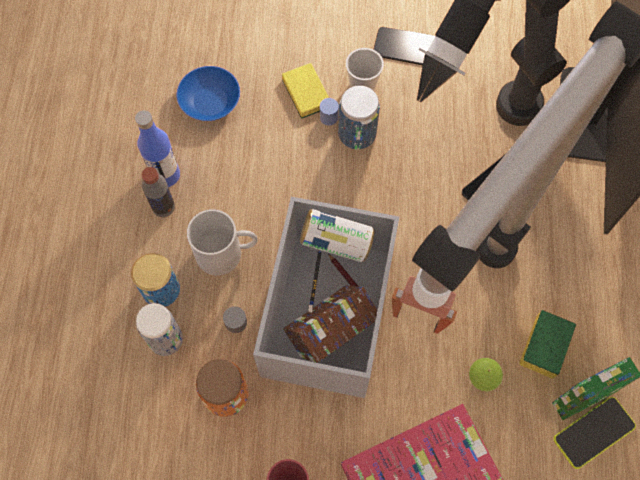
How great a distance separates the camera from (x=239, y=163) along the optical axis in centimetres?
172.6

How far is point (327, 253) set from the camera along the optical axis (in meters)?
1.647

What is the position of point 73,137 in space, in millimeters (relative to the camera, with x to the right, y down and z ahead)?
(-519, -216, 1749)

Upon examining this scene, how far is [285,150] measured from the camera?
68.38 inches

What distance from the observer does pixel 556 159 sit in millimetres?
1300

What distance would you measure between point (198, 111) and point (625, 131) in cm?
85.9

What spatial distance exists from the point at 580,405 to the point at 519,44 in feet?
2.240

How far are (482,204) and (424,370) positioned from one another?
592mm

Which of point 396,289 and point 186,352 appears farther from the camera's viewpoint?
point 186,352

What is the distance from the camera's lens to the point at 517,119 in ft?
5.678

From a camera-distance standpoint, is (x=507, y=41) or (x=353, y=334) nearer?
(x=353, y=334)

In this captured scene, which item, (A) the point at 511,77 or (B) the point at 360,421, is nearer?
(B) the point at 360,421

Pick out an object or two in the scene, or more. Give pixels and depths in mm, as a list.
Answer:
- cup [364,68]: 1780 mm
- can [337,235]: 1460 mm

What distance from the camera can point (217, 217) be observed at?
1.588m

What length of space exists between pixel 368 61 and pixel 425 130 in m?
0.190

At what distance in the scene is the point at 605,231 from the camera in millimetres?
1571

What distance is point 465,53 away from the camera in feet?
4.689

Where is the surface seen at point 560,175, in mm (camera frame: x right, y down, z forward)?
(496, -133, 1714)
